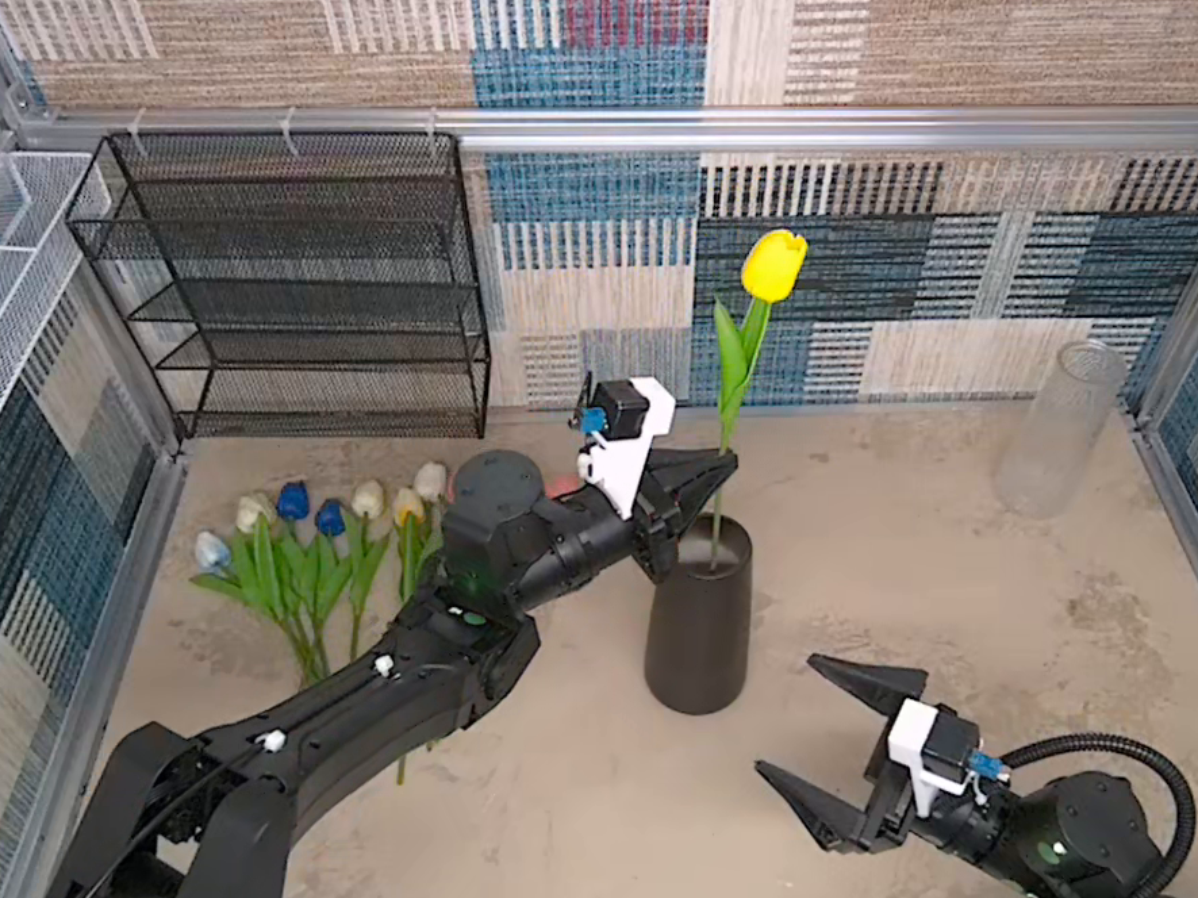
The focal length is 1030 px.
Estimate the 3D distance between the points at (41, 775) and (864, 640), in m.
0.819
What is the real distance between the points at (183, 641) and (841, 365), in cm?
80.2
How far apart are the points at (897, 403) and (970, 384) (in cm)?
9.2
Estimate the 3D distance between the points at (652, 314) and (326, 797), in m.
0.771
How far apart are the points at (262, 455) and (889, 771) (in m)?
0.836
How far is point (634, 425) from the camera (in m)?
0.673
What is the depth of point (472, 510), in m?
0.631
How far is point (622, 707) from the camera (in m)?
0.976
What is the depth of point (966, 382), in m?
1.276
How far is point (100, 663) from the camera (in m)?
1.075
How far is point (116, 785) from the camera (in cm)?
47.7
